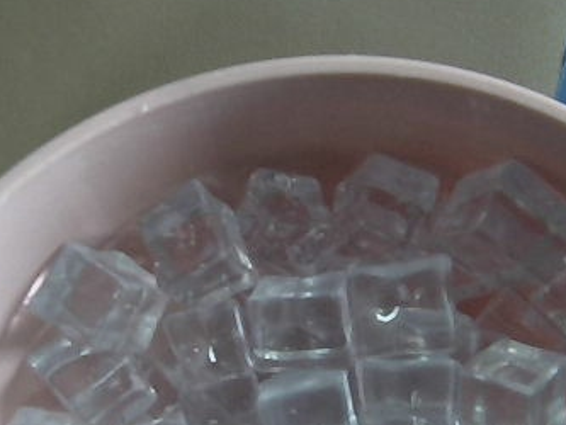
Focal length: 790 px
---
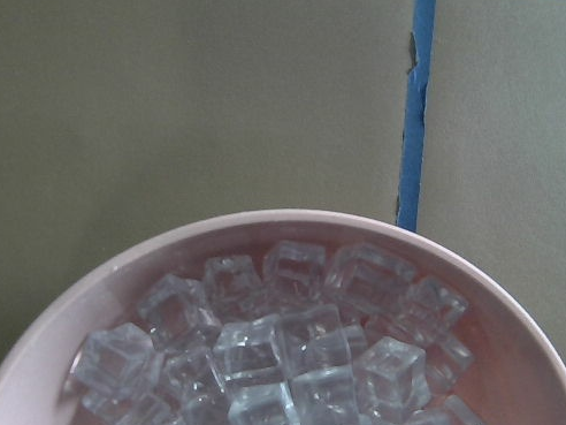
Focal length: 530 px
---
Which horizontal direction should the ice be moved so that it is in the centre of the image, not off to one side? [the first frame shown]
right

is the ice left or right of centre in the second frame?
right

